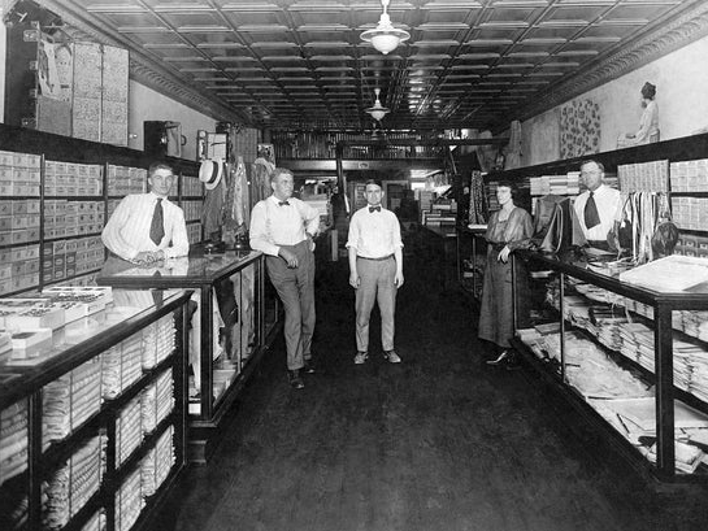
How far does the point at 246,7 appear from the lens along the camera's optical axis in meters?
4.93

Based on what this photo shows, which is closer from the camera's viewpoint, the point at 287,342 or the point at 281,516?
the point at 281,516

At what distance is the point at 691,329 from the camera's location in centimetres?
236

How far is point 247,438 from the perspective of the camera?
3.17m

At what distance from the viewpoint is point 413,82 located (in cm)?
802

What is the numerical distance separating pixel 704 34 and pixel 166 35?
5.19 m

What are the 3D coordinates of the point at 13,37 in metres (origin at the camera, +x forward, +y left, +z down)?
(4.05, 2.48, -1.66)

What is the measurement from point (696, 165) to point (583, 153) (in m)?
3.18

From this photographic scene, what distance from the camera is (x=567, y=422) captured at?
3.26 meters

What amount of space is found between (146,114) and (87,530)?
627 cm

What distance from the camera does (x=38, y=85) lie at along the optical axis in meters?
4.06

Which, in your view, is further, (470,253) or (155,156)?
(470,253)

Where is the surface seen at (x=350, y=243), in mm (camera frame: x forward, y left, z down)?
(4607, 32, -184)

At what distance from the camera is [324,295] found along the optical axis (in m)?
8.34

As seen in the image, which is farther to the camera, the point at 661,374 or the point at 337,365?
the point at 337,365

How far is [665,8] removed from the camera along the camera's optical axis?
4.90 meters

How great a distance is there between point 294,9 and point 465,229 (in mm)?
4053

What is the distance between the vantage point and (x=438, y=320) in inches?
258

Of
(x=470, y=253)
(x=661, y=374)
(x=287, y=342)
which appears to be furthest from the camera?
(x=470, y=253)

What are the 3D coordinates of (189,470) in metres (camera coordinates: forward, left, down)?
(2.72, 0.81, 1.01)

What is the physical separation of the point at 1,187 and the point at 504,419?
3570mm

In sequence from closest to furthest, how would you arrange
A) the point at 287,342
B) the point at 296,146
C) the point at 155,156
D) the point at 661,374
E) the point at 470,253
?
the point at 661,374 → the point at 287,342 → the point at 155,156 → the point at 470,253 → the point at 296,146

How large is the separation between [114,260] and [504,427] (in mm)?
2841
